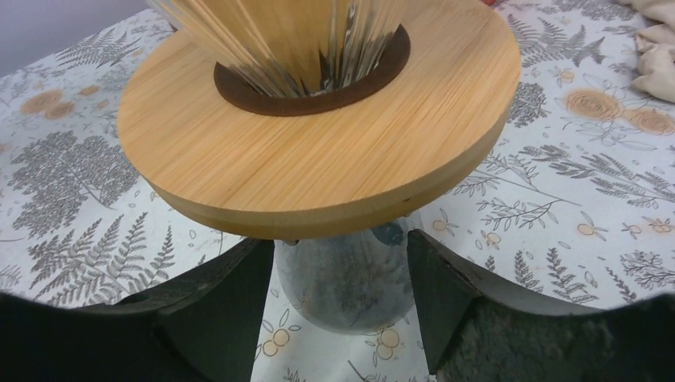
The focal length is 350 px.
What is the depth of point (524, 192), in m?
0.23
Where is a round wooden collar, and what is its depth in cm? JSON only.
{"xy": [317, 175], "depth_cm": 7.3}
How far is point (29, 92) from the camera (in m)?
0.41
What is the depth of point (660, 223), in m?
0.21
